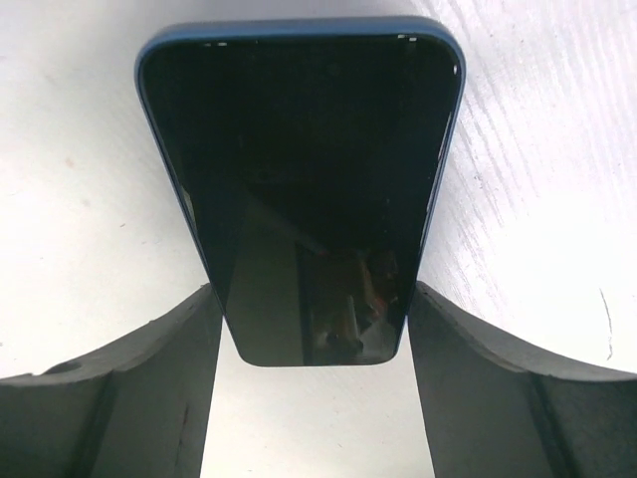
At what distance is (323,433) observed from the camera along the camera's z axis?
0.24 m

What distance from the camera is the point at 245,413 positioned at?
0.23m

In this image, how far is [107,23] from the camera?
11.6cm

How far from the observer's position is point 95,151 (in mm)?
141

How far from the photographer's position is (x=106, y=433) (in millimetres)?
65

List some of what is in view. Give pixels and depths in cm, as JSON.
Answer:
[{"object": "phone", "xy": [300, 179], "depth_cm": 10.5}]

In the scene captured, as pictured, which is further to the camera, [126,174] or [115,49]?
[126,174]

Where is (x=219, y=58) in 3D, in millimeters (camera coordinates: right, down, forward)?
(-22, -40, 84)

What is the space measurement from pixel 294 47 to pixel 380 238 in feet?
0.20

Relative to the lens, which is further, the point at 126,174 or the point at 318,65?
the point at 126,174

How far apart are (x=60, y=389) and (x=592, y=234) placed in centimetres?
16.5

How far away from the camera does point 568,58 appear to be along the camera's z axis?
110 millimetres

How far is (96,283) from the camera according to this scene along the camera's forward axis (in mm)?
180

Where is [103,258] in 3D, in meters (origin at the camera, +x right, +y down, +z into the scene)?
(-0.096, 0.006, 0.171)

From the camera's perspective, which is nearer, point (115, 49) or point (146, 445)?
point (146, 445)

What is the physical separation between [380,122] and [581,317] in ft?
0.45

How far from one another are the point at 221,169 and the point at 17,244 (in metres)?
0.13

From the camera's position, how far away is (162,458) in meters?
0.09
